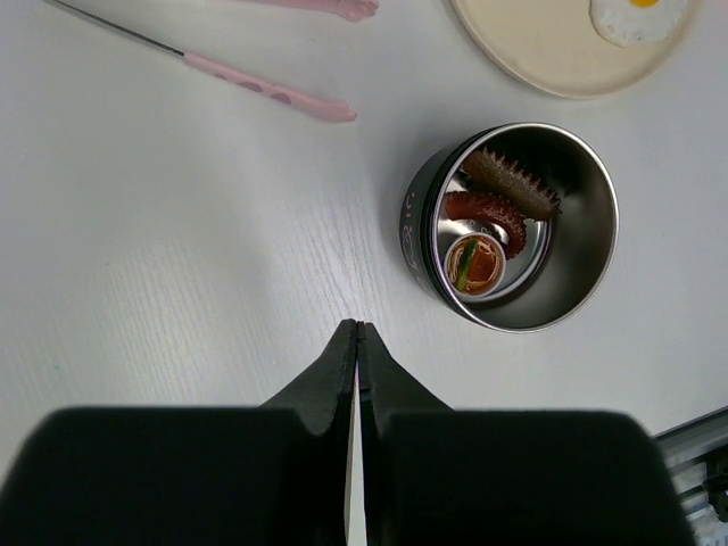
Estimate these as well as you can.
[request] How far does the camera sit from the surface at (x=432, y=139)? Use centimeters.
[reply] It's about 28.8 centimeters away.
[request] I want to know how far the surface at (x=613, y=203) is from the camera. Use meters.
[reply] Approximately 0.253 meters.
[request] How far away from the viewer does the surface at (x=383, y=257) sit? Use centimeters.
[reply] Around 29.3 centimeters.
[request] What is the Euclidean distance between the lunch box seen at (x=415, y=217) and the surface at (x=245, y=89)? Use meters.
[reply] Roughly 0.125 meters.
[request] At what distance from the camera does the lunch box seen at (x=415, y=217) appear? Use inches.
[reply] Depth: 10.0 inches.
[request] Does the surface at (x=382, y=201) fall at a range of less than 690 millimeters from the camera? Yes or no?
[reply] yes
